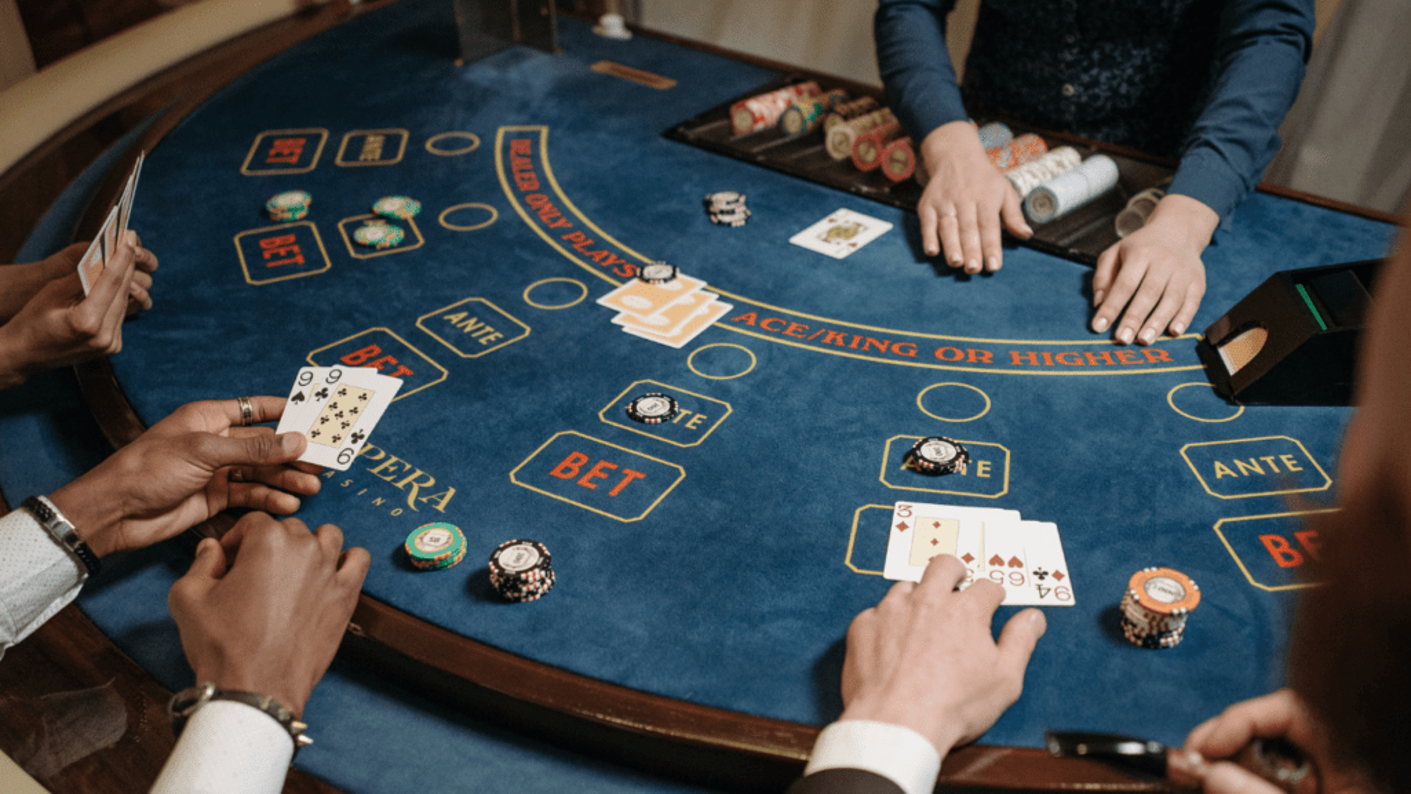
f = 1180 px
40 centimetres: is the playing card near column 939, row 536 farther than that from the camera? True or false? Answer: True.
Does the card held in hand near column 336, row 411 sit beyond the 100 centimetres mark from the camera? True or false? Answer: False.
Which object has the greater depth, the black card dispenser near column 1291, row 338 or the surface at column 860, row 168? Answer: The surface at column 860, row 168.
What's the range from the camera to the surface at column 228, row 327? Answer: ~91.1 centimetres.
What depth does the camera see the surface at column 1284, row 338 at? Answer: ~80.5 centimetres.
